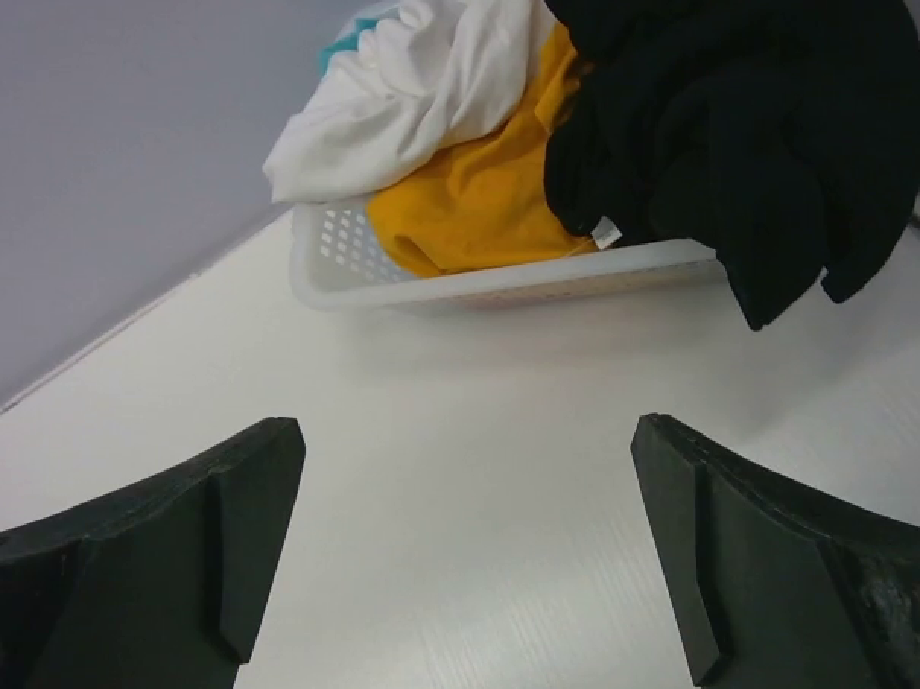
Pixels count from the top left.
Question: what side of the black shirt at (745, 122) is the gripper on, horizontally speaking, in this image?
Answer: left

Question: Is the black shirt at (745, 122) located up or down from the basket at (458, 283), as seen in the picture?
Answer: up

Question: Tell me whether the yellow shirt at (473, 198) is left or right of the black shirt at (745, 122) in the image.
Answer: left

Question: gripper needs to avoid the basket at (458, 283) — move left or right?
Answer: right

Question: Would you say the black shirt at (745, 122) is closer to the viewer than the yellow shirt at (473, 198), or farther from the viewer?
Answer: closer

